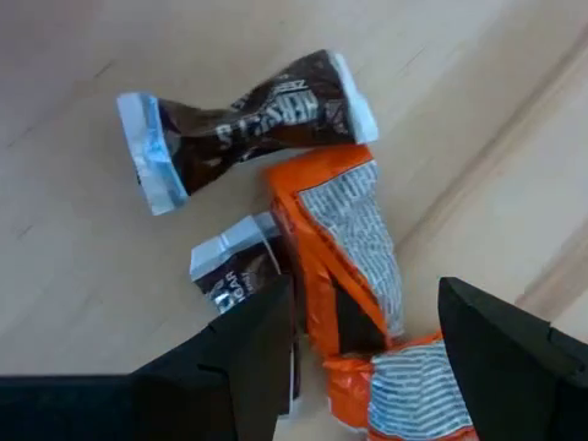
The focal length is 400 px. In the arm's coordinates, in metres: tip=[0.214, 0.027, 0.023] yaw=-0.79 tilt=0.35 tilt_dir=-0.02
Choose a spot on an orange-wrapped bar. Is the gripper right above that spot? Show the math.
Orange-wrapped bar: at (347, 265)
Spot straight below the gripper: (357, 284)
Offset right in the picture ≈ -0.003 m
Offset up in the picture ≈ 0.006 m
Picture right, in the arm's axes = (cos(yaw), sin(yaw)) = (cos(-0.79), sin(-0.79)) = (0.704, -0.710)
Picture up, in the arm's axes = (-sin(yaw), cos(yaw)) = (0.710, 0.704)
Move = offset right × picture right + offset up × picture up = -0.003 × (0.704, -0.710) + 0.006 × (0.710, 0.704) = (0.002, 0.006) m
Goal = tip + move = (0.214, 0.027) + (0.002, 0.006) = (0.216, 0.033) m
Length of the move = √(0.002² + 0.006²) = 0.006 m
Lined up (within 0.02 m)? 0.006 < 0.02, so yes
